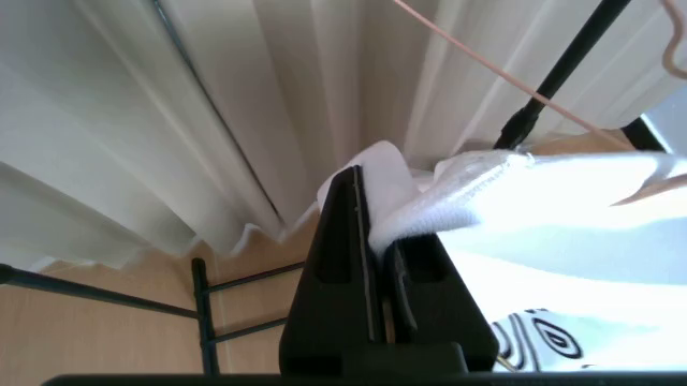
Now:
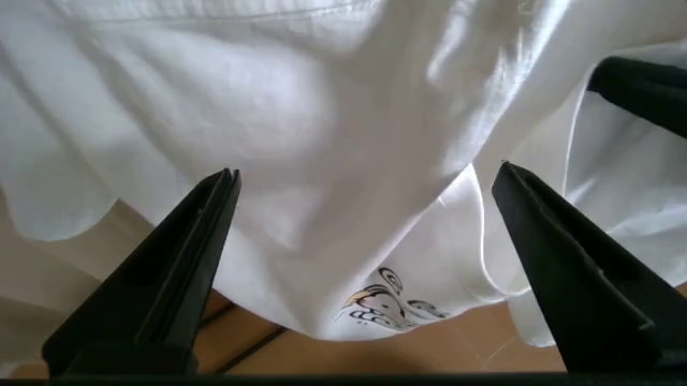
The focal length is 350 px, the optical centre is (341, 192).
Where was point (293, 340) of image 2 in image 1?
hidden
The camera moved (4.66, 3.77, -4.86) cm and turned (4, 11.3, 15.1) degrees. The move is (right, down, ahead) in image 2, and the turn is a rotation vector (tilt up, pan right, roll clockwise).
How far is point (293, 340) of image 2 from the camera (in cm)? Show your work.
In image 1: hidden, so can't triangulate
Depth ≈ 116.4 cm
